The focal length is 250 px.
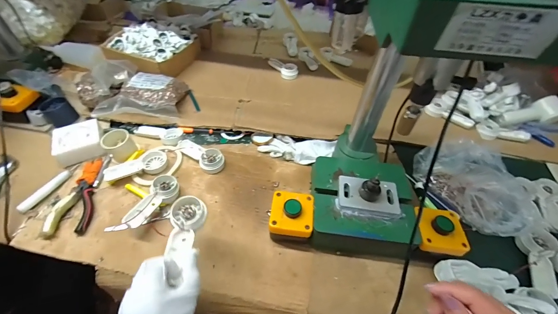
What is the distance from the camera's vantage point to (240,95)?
68.0 cm

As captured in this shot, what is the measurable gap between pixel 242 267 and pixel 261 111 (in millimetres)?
367

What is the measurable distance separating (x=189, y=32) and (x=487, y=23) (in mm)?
774

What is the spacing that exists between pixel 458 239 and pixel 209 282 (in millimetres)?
383

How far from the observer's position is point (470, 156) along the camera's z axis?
528 mm

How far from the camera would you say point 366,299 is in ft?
1.241

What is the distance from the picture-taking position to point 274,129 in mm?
588

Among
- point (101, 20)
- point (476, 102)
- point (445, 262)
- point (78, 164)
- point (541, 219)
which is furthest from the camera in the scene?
point (101, 20)

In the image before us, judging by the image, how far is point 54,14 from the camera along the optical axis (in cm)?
76.0

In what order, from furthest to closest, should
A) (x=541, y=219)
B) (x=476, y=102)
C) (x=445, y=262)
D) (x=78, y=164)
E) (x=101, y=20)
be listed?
1. (x=101, y=20)
2. (x=476, y=102)
3. (x=78, y=164)
4. (x=541, y=219)
5. (x=445, y=262)

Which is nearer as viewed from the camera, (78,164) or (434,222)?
(434,222)

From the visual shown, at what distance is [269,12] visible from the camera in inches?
43.34

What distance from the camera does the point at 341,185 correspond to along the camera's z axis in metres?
0.426

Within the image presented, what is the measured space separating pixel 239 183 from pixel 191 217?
160mm

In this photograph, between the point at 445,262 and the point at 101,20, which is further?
the point at 101,20

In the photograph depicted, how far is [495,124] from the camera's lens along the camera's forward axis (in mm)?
621

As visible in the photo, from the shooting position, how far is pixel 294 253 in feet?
1.374

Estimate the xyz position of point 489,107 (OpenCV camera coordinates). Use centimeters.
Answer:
(52.2, -12.3, 62.5)

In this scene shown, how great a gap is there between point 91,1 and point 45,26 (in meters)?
0.210

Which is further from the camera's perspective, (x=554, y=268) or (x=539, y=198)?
(x=539, y=198)

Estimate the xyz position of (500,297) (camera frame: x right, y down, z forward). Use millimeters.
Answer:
(312, 198, 354)

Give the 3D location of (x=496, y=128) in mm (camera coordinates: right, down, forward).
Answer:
(532, -70, 616)

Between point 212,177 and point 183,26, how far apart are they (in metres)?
0.533
